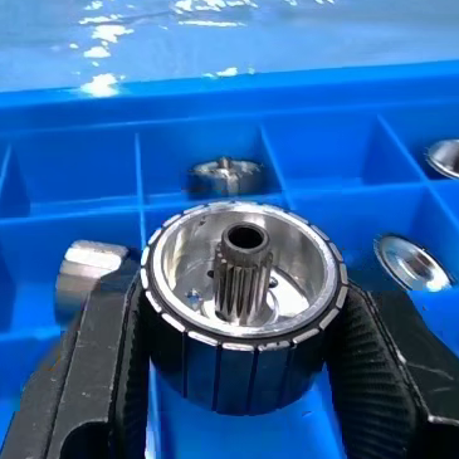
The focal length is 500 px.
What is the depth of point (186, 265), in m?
0.090
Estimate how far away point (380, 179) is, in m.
0.200
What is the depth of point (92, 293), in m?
0.080
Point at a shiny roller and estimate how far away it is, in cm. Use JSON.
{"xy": [242, 304], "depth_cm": 8.2}
